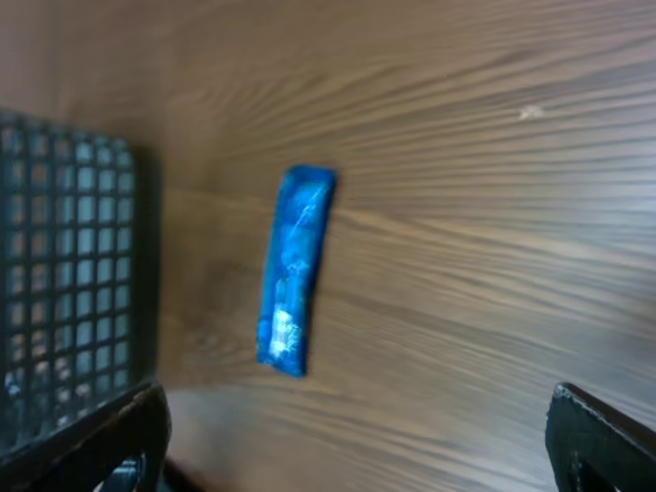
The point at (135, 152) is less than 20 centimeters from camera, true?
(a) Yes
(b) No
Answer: b
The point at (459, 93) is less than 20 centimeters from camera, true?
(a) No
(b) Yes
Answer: a
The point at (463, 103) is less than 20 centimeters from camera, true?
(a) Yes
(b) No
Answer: b
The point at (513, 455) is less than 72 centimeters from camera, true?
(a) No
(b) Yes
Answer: b
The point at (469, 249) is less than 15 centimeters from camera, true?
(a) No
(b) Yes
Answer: a
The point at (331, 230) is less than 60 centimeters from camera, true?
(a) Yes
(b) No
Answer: a
